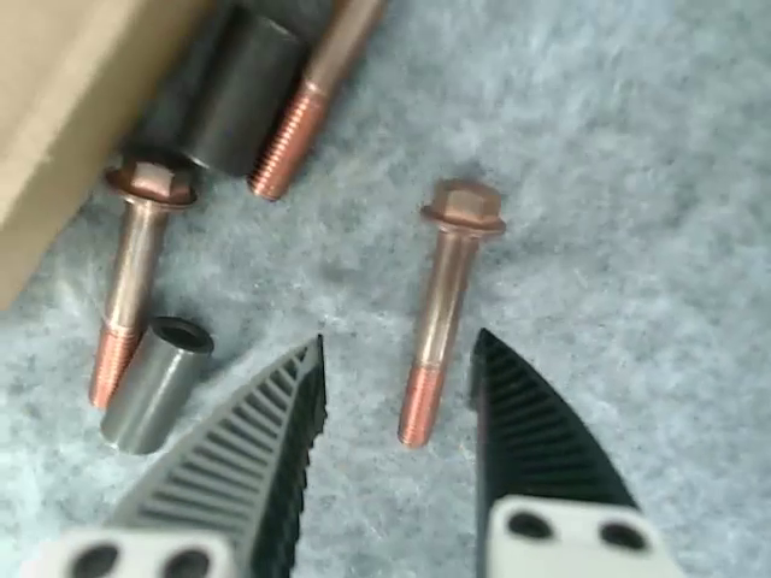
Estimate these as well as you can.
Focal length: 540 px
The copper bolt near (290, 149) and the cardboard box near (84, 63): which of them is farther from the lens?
The copper bolt
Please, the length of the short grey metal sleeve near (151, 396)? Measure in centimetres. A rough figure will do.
4 centimetres
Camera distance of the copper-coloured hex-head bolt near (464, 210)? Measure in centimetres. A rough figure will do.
13 centimetres
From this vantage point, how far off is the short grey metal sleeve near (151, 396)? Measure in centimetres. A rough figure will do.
14 centimetres
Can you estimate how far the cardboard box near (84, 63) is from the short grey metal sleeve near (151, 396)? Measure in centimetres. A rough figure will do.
8 centimetres
